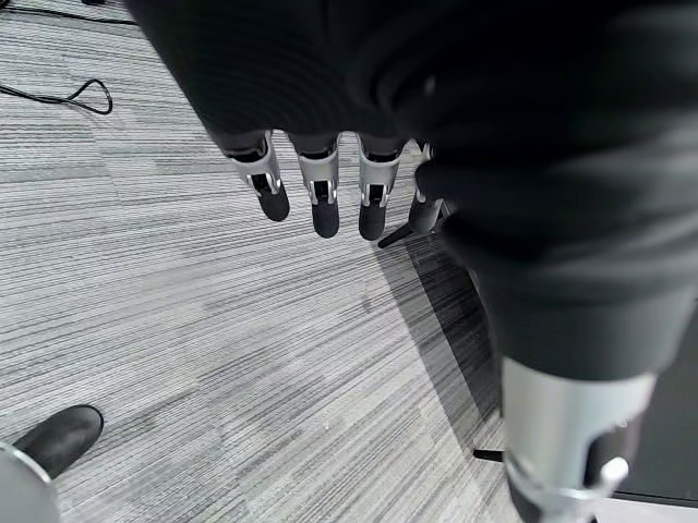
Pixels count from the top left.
Q1. Which one is closer to the lens, point (130, 235) or point (393, 308), in this image?
A1. point (130, 235)

Q2. Which one is closer to the lens, point (116, 352) or point (601, 128), in this image?
A2. point (601, 128)

Q3. Judging from the image, how far is point (678, 473) from point (375, 457)? Roughly is fine.
A3. approximately 564 millimeters

Q4. Does point (225, 232) lie beyond 1000 millimeters of the camera?
A4. no

Q5. Guess how far point (678, 473) is from the lens. Roughly is fine.
A5. approximately 619 millimeters

Q6. is point (375, 457) closer than 300 millimeters to the camera
A6. no

Q7. distance from point (116, 352) to point (601, 128)? Roughly is fine.
A7. approximately 624 millimeters

Q8. How far is point (225, 232) from point (130, 235)? Roughly is fine.
A8. approximately 153 millimeters

